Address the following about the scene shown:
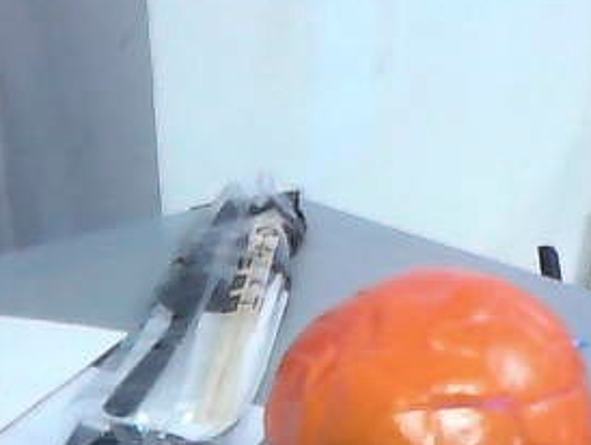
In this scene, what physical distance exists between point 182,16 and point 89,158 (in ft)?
0.424

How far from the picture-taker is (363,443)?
0.607ft

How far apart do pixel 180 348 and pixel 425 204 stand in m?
0.512

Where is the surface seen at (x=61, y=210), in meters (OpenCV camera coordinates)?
(-0.164, -0.007, 0.725)

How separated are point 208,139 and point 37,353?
32.1cm

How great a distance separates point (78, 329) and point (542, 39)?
629 millimetres

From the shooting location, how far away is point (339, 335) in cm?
20.2

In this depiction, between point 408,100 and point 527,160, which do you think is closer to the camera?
point 408,100

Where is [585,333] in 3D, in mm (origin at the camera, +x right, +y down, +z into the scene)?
(110, 42, 360)

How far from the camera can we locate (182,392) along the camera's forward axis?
297 millimetres

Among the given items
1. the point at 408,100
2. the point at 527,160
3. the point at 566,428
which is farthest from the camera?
the point at 527,160

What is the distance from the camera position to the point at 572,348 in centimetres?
20.4

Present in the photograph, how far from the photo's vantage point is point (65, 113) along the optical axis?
2.260 feet

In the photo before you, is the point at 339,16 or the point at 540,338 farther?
the point at 339,16

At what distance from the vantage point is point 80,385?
0.316 m

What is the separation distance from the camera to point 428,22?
2.487 ft

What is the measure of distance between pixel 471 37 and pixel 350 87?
0.463 feet

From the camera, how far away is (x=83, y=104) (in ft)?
2.195

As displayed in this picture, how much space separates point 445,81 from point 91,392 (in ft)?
1.797

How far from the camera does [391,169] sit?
2.538 ft

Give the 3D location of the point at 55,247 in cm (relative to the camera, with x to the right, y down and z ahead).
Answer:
(-10.3, 1.2, 44.1)

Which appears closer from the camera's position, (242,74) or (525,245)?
(242,74)

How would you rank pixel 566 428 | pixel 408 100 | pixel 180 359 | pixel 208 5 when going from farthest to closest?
pixel 408 100, pixel 208 5, pixel 180 359, pixel 566 428
